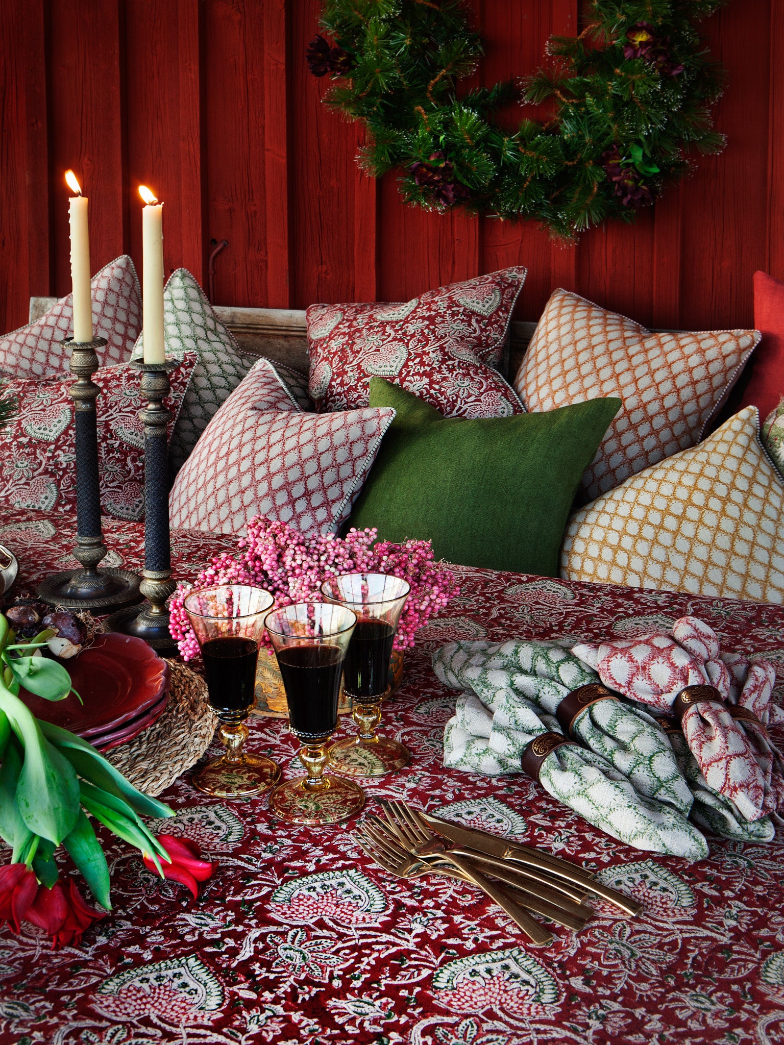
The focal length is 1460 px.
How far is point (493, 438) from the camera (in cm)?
199.6
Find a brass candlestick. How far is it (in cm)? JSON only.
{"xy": [154, 518], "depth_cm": 135.8}
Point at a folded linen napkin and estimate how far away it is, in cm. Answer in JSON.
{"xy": [563, 773], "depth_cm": 111.0}
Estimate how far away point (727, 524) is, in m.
1.857
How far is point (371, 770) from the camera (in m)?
1.158
